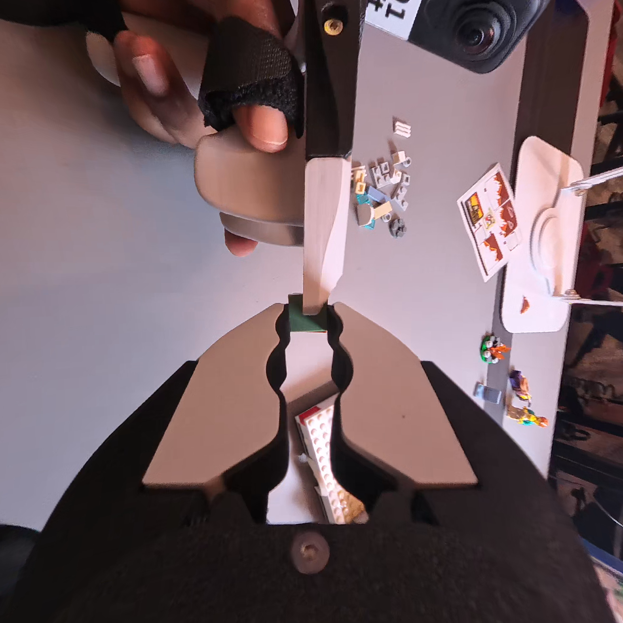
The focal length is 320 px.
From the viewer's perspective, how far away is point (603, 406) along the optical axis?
1321 millimetres

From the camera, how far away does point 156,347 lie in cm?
18.9

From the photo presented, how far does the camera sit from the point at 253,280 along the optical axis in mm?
219

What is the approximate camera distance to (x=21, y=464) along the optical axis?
159mm

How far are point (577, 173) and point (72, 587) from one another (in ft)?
1.966

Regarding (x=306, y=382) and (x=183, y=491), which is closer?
(x=183, y=491)

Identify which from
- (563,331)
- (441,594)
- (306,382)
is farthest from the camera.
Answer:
(563,331)

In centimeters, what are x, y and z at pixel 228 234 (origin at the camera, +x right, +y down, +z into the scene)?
(-4.1, -3.7, 15.8)

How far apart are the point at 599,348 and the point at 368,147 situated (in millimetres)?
2553

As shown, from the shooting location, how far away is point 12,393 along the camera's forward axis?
0.156 m

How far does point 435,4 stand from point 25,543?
31.9cm

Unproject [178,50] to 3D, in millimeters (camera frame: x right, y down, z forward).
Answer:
(-54, -106, 136)

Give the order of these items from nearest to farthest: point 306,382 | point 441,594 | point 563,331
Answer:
point 441,594 < point 306,382 < point 563,331

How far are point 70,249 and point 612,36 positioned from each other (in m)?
2.326

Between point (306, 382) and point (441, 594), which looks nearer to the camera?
point (441, 594)

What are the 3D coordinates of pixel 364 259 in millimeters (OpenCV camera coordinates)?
(44, -42, 267)

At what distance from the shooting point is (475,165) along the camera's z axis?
13.10 inches

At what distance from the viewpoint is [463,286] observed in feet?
1.107

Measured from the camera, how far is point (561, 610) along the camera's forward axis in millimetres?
44

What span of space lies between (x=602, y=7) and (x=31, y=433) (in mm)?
759

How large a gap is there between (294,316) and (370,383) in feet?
0.180

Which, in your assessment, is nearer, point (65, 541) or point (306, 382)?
point (65, 541)

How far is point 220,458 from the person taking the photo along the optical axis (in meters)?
0.066
